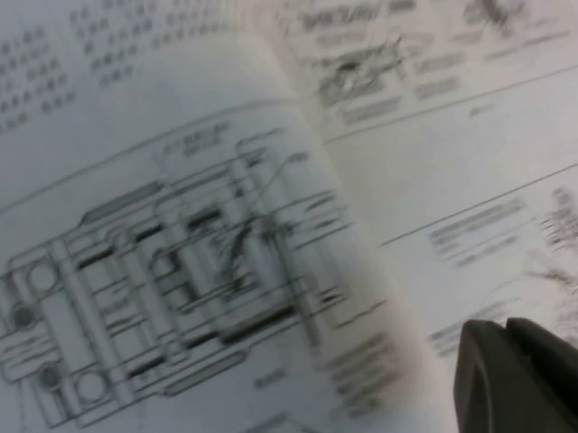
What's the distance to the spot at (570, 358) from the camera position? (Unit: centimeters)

9.2

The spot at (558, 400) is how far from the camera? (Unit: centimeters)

8.2

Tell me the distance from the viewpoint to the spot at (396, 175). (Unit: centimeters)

18.1

